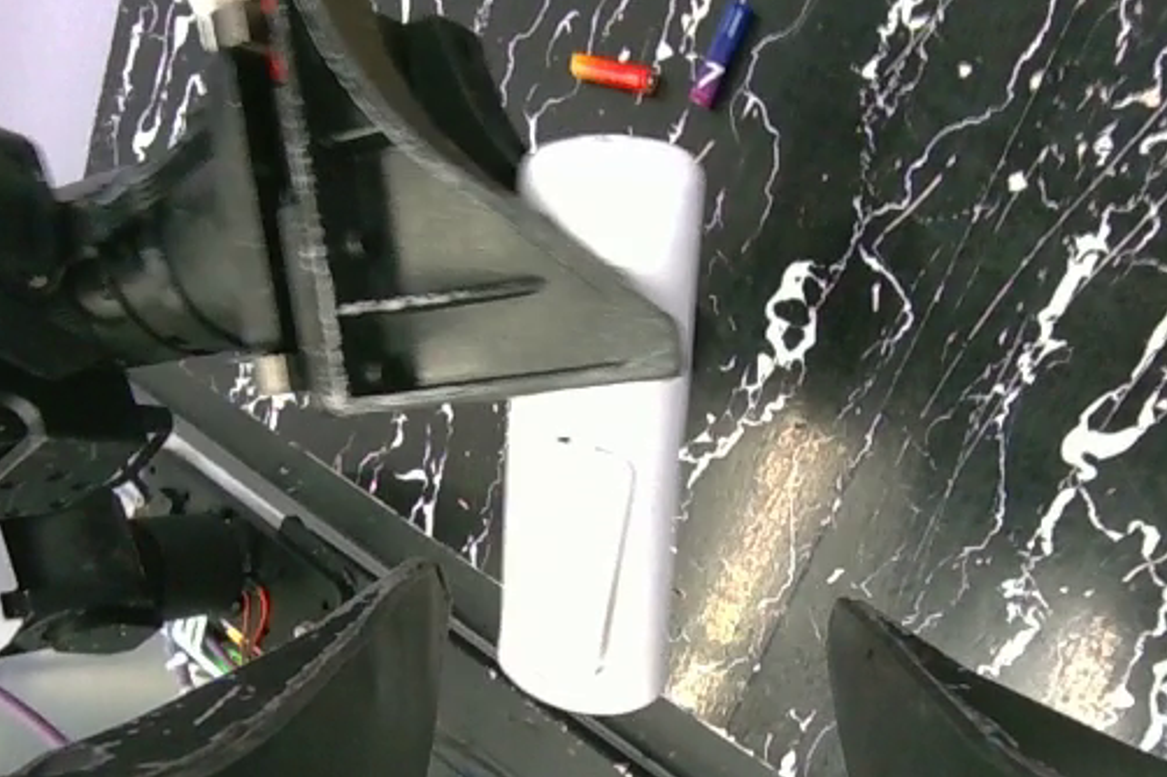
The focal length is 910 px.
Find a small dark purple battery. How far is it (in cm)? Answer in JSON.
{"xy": [738, 15], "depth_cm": 37.9}
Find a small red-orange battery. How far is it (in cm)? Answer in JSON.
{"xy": [593, 68], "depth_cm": 41.2}
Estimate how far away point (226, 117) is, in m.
0.21
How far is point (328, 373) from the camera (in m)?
0.21
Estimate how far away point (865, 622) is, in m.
0.13
